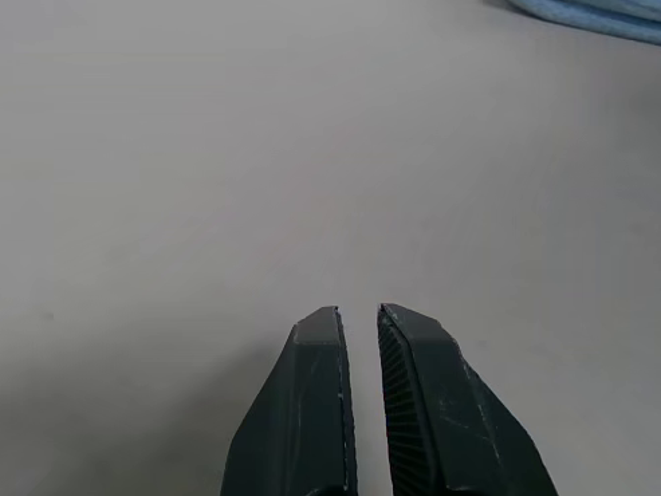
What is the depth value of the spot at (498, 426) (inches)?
2.6 inches

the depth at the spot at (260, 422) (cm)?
6.5 centimetres

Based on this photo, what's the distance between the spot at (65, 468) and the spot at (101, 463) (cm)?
0.7 centimetres

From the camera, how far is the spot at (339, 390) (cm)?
6.8 centimetres

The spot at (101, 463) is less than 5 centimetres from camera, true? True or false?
False

